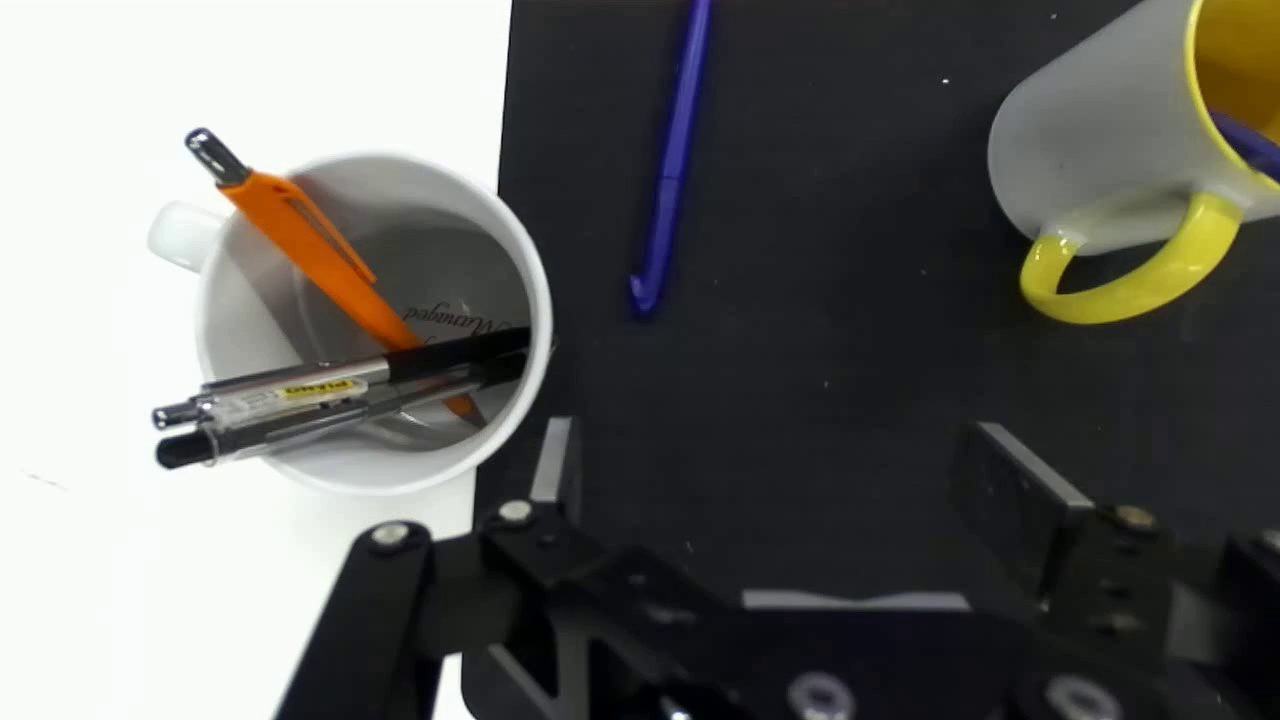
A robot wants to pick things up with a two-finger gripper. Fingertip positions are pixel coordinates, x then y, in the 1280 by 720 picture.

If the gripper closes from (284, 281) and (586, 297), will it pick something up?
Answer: Yes

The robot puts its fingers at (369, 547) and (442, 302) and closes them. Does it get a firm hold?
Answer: Yes

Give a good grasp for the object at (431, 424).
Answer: [[249, 350], [573, 367]]

